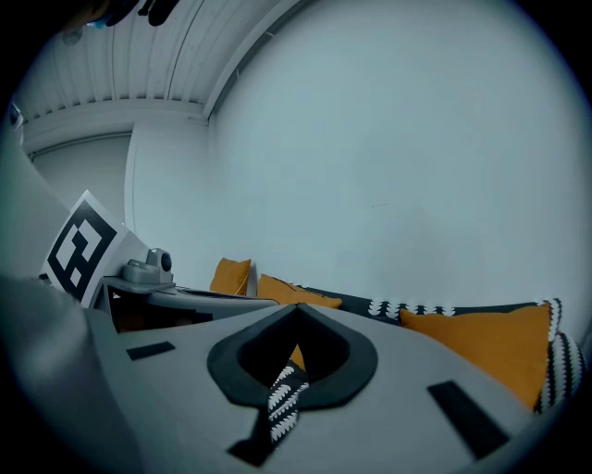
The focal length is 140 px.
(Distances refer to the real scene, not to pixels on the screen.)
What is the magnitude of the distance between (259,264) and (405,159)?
1056mm

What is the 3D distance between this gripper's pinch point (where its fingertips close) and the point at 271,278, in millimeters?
687

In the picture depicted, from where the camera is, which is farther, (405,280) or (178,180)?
(178,180)

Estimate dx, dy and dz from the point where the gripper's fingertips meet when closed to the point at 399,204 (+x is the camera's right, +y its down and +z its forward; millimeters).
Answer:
(341, -155, 291)

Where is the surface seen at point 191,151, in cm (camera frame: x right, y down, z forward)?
(-130.1, -102.8, 132.2)

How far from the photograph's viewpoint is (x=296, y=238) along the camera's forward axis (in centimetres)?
74.2

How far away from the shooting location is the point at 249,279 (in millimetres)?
1191

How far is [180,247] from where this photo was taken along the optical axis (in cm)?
122.4

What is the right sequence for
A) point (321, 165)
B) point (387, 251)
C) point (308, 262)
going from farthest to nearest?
point (308, 262) → point (321, 165) → point (387, 251)

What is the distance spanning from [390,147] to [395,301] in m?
0.552

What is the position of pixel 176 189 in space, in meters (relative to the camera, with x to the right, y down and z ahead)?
(-1.342, -0.504, 1.215)

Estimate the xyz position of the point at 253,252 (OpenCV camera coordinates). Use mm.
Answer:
(-347, 137, 1072)

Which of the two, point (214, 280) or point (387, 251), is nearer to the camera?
point (387, 251)

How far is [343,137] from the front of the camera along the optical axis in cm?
48.1

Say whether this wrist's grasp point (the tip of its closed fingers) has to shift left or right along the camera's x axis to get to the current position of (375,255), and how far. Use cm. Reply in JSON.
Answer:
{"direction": "right", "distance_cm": 29.3}

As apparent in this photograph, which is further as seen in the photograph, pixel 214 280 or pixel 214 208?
pixel 214 208

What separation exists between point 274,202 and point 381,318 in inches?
30.67

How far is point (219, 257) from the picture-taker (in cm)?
148.2

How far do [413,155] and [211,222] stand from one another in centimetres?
177.3

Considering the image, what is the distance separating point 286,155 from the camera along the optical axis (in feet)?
2.302

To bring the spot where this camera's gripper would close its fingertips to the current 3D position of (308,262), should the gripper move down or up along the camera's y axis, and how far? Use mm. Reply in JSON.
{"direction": "down", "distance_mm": 88}

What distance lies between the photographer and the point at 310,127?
57.1 cm

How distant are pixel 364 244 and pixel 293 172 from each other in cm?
49.0

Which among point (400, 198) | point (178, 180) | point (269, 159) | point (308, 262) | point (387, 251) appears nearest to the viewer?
point (400, 198)

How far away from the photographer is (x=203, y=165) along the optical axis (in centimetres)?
141.8

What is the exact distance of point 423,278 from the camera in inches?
14.40

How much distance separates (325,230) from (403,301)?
428 millimetres
